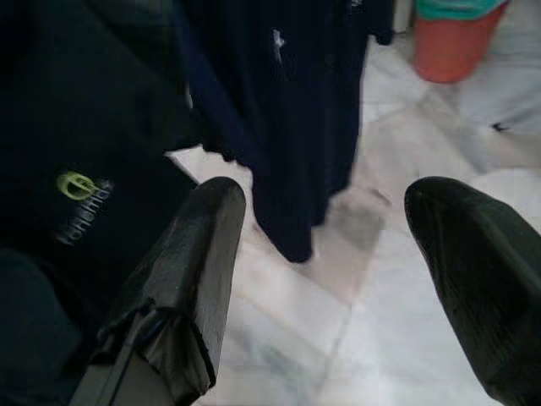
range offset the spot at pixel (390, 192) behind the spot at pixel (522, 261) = 0.811 meters
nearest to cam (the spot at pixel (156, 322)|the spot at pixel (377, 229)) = the spot at pixel (156, 322)
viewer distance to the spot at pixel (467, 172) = 0.857 meters
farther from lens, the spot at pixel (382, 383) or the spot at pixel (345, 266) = the spot at pixel (345, 266)
